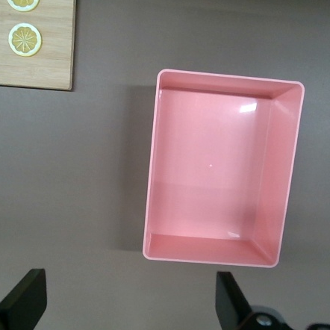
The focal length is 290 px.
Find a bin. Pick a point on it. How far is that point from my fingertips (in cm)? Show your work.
Where the fingertips would meet: at (133, 276), depth ≈ 16.4 cm
Bin: at (289, 171), depth ≈ 49.3 cm
Ahead = object depth − fingertip depth = 49.3 − 16.4 = 32.9 cm
Right of the fingertips ≈ 24.5 cm
Down from the fingertips ≈ -6.0 cm
Distance = √(ahead² + right² + down²) = √(32.9² + 24.5² + (-6.0)²) = 41.5 cm
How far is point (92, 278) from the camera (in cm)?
61.1
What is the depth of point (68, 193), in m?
0.585
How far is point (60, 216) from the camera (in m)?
0.591
